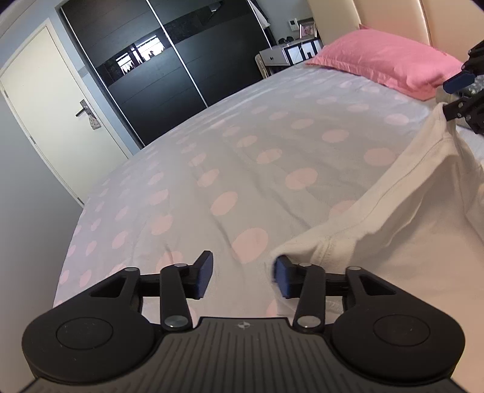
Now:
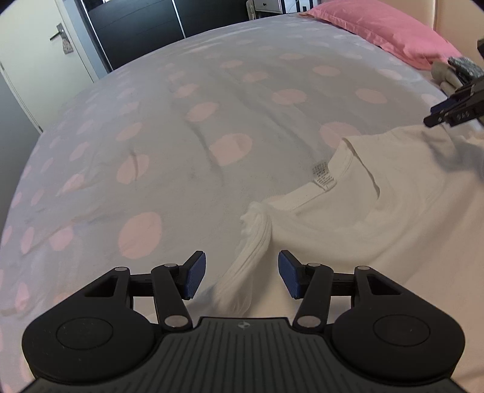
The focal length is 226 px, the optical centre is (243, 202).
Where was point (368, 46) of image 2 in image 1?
[373, 88]
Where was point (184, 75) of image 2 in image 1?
[207, 158]
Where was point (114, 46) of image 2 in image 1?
[140, 118]
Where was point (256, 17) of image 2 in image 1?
[267, 73]
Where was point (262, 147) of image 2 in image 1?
[278, 241]
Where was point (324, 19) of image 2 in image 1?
[328, 65]
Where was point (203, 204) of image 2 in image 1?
[230, 300]
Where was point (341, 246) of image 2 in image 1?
hidden
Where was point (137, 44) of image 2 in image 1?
[161, 115]
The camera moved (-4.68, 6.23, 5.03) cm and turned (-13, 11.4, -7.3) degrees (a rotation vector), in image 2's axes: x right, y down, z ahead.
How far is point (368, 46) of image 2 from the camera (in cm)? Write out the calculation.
Match in image 1: (373, 88)
Lens distortion: too large to triangulate
Depth by eye: about 57.8 cm
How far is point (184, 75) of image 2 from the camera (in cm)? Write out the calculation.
Match in image 1: (207, 158)
Lens distortion: too large to triangulate
Depth by eye: about 58.1 cm
